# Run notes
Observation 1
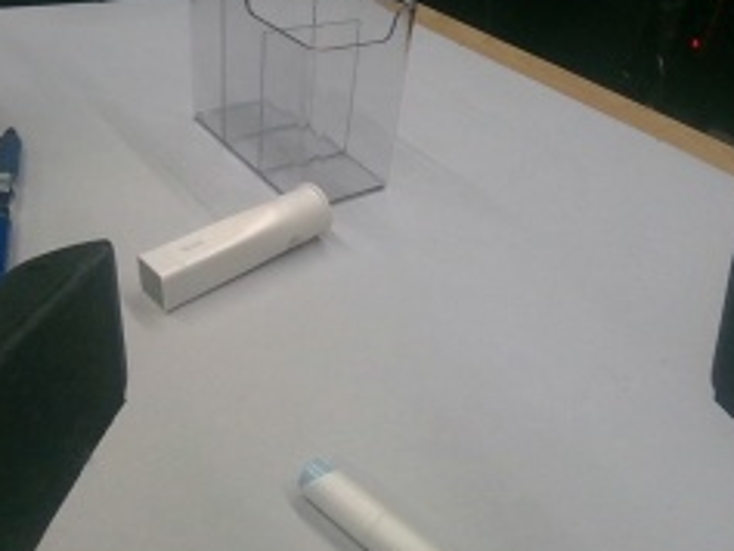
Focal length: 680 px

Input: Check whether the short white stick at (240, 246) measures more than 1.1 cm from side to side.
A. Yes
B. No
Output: A.
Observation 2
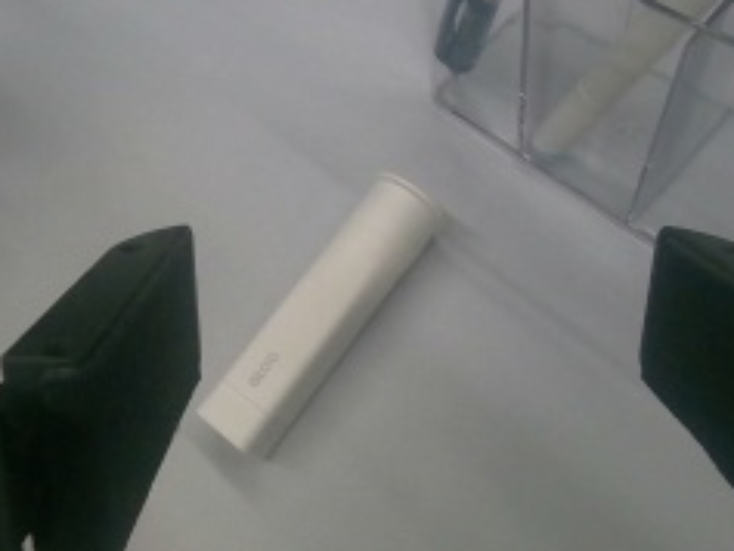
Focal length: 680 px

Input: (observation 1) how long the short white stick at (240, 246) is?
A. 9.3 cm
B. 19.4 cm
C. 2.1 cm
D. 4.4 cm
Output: A.
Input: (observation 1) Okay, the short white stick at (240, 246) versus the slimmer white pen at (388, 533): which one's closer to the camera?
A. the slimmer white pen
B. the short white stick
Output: A.
